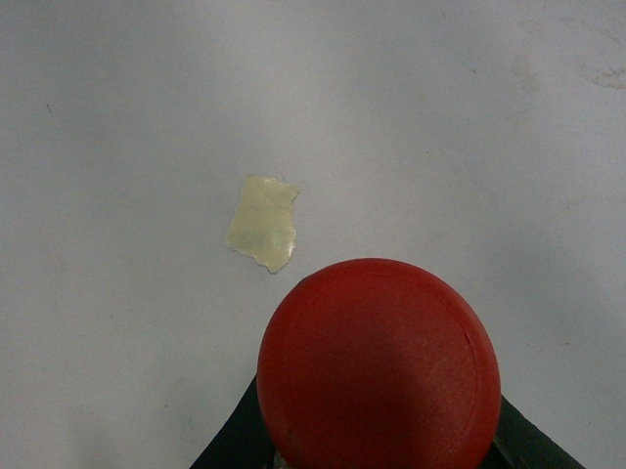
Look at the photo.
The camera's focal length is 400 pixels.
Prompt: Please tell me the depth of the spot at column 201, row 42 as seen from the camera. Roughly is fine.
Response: 16 centimetres

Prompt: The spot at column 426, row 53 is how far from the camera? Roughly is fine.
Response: 16 centimetres

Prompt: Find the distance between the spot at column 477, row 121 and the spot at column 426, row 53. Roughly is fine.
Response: 4 centimetres

